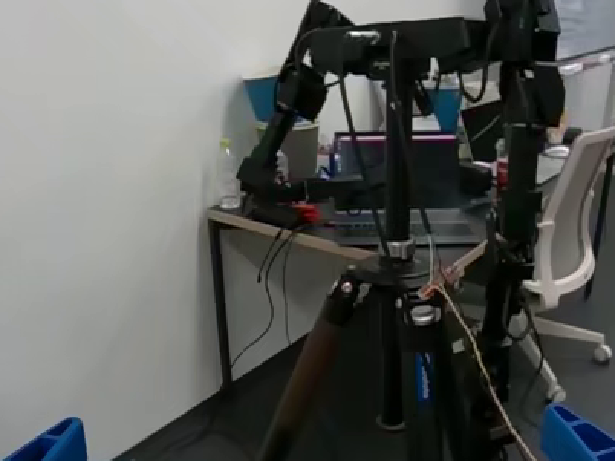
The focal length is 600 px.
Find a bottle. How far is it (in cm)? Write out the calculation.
Location: (225, 190)
Endpoints: (228, 138), (228, 209)
Size in pixels = 209 − 138 = 71 px
Actual size ≈ 21.4 cm
Distance = focal length × actual size / size in pixels = 600 × 21.4 / 71 = 180.8 cm
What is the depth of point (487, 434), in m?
0.74
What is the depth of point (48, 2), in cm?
132.2
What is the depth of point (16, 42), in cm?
128.8
